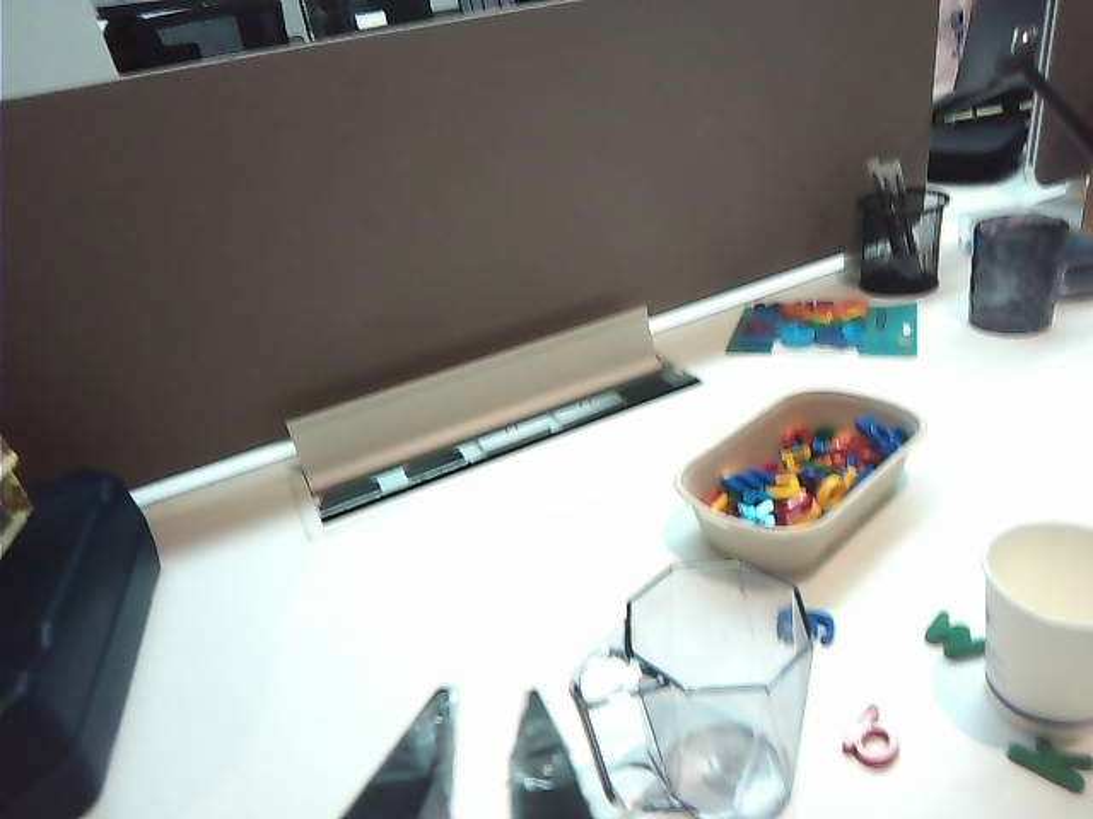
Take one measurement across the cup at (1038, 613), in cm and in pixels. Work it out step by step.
Real size ≈ 9.8 cm
Opposite edges: (1038, 524), (1038, 731)
Apparent size = 731 − 524 = 207 px
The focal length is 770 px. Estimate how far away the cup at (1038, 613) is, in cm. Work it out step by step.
Distance from the camera = focal length × real size ÷ apparent size = 770 × 9.8 ÷ 207 = 36.5 cm
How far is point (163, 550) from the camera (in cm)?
62.9
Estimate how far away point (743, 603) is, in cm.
36.9
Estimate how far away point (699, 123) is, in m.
0.773
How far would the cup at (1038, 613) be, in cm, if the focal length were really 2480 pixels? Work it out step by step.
Distance from the camera = focal length × real size ÷ apparent size = 2480 × 9.8 ÷ 207 = 117.4 cm
